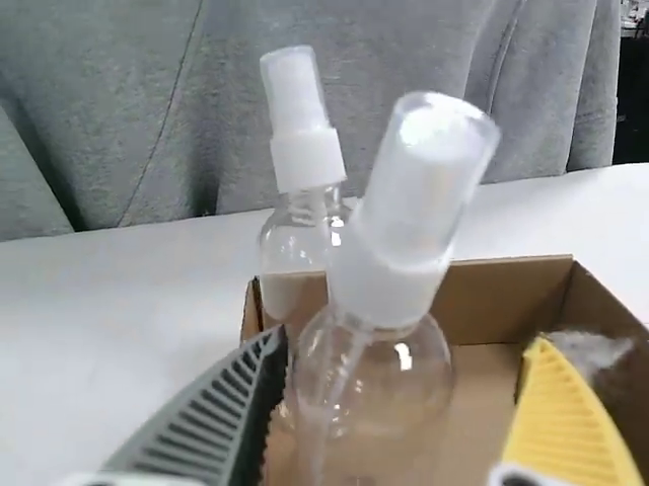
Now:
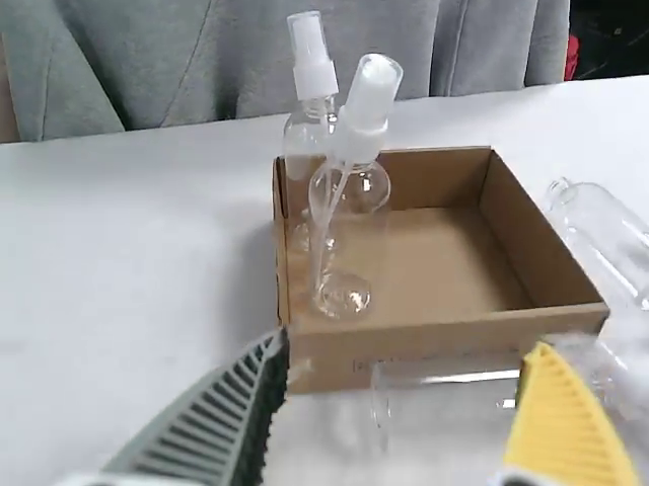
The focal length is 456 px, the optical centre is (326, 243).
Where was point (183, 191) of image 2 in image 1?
[127, 320]
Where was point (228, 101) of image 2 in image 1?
[207, 195]
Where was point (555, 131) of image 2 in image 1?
[626, 227]
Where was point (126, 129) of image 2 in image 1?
[75, 230]
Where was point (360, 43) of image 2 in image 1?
[371, 122]
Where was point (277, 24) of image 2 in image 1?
[267, 100]
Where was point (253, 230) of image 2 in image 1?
hidden
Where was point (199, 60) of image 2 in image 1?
[168, 144]
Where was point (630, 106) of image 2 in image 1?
out of view
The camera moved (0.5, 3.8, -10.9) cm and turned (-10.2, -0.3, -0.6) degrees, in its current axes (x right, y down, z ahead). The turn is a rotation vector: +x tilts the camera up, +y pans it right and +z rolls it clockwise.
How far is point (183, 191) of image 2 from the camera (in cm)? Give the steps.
Same point in image 1: (127, 320)
Lens distortion: small
With the camera's turn undone = (127, 320) rotated by (10.2, 0.3, 0.6) degrees = (132, 236)
Parallax in x = 132 − 183 = -51 px
Pixels from centre = 132 − 326 = -194 px
Depth = (focal length × move right − pixels from centre × move ahead) / parallax = (456 × 0.5 − (-194) × (-10.9)) / (-51) = (228 − 2114.6) / (-51) = -1886.6 / (-51) = 37.0 cm
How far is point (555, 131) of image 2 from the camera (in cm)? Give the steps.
Same point in image 1: (626, 227)
Lens distortion: small
With the camera's turn undone = (626, 227) rotated by (10.2, 0.3, 0.6) degrees = (637, 147)
Parallax in x = 637 − 555 = 82 px
Pixels from centre = 637 − 326 = 311 px
Depth = (focal length × move right − pixels from centre × move ahead) / parallax = (456 × 0.5 − 311 × (-10.9)) / 82 = (228 − (-3389.9)) / 82 = 3617.9 / 82 = 44.1 cm
